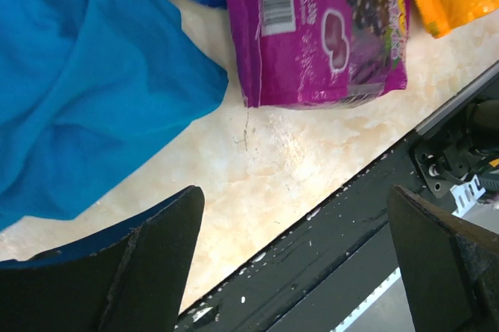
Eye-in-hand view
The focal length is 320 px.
<question>If the robot was trying to centre the teal-blue cloth seen at 97,80, did its aim overshoot to the right?</question>
<answer>Yes.</answer>
<question>Tapping the teal-blue cloth seen at 97,80 on its right edge sends it which way, toward the centre or away from the centre of the image?</question>
<answer>Away from the centre.</answer>
